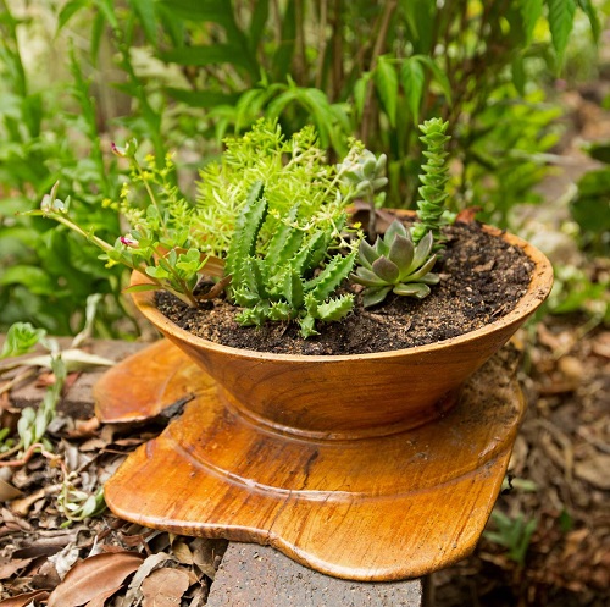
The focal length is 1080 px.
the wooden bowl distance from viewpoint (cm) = 59.3
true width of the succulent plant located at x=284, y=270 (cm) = 8.4
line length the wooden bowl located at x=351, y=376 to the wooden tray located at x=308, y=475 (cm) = 8.1
